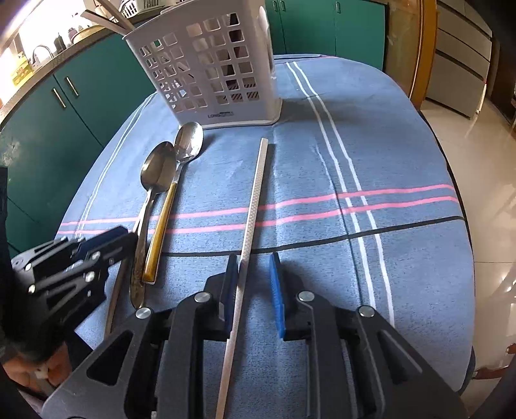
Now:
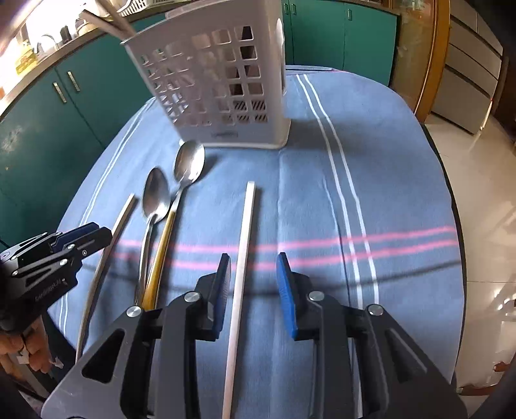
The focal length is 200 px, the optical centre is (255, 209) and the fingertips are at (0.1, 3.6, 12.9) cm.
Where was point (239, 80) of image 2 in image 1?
[230, 61]
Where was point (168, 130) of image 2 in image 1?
[167, 120]
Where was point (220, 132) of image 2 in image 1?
[216, 113]
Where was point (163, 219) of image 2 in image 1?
[164, 192]
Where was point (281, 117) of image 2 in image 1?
[272, 95]
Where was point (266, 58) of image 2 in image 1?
[252, 40]
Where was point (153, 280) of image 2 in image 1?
[153, 252]
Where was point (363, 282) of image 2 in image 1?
[364, 232]
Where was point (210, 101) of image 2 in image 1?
[205, 83]
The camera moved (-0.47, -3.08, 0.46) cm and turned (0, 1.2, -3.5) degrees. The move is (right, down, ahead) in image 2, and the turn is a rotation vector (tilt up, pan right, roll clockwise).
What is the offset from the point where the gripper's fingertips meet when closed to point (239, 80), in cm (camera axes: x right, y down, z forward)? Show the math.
In image 1: (230, 61)
Lens distortion: too large to triangulate
Depth ≈ 14.3 cm
Right of the camera ≈ -1.4 cm
Down from the camera ≈ -10.9 cm
From the fingertips = (right, down, depth) - fingertips = (-1.4, -10.9, 14.3) - (0.1, 3.6, 12.9) = (-1.5, -14.5, 1.4) cm
Between the fingers? no
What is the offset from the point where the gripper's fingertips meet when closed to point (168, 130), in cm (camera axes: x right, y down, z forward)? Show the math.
In image 1: (167, 120)
Lens distortion: too large to triangulate
Depth ≈ 26.6 cm
Right of the camera ≈ -13.2 cm
Down from the camera ≈ -12.1 cm
From the fingertips = (right, down, depth) - fingertips = (-13.2, -12.1, 26.6) - (0.1, 3.6, 12.9) = (-13.3, -15.7, 13.7) cm
Between the fingers? no
